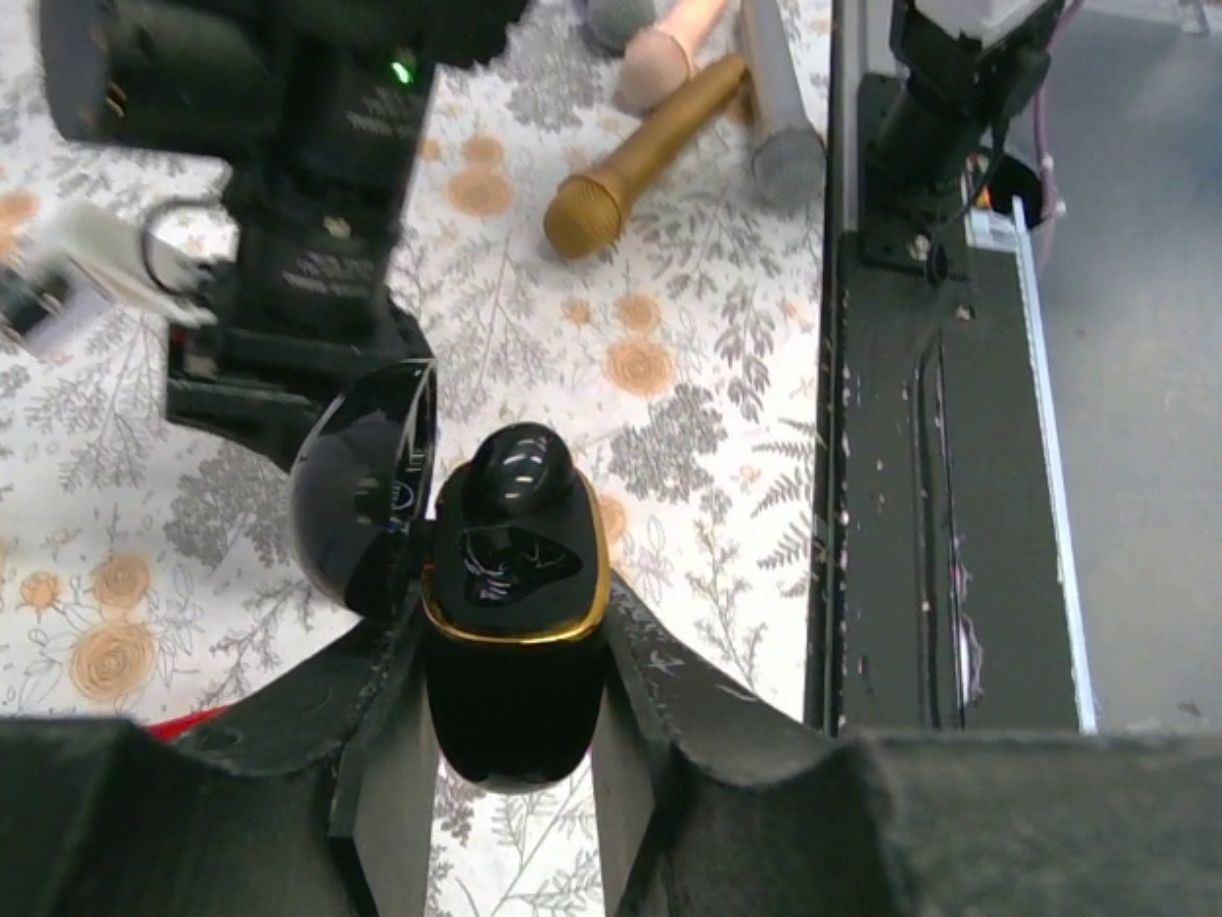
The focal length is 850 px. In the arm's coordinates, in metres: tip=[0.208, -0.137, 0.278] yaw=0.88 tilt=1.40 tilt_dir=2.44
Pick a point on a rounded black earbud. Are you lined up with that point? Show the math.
Rounded black earbud: pixel (519, 481)
Where the gripper would land if lowered straight down: (514, 585)
Gap right in the image ≈ -0.001 m
Gap up in the image ≈ -0.001 m
Image right, in the arm's axes = (cos(yaw), sin(yaw)) = (cos(0.88), sin(0.88)) = (0.637, 0.771)
Image up, in the arm's axes = (-sin(yaw), cos(yaw)) = (-0.771, 0.637)
Move = gap right × image right + gap up × image up = -0.001 × (0.637, 0.771) + (-0.001) × (-0.771, 0.637) = (0.000, -0.001) m
Goal = tip + move = (0.208, -0.137) + (0.000, -0.001) = (0.208, -0.138) m
Distance to move = √(0.000² + (-0.001)²) = 0.001 m
Lined up (within 0.02 m)? 0.001 < 0.02, so yes
